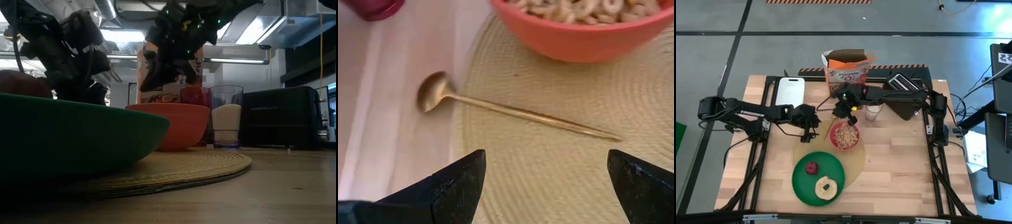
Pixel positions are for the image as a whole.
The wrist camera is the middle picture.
Input: The thin gold spoon at (510, 112): still ahead of the fingertips after they advance 20 cm in the direction they face? Reply YES or NO.
Output: NO
Input: Compared with the jaws, is the thin gold spoon at (510, 112) on the left or the right? Tell me briefly.
Output: Left!
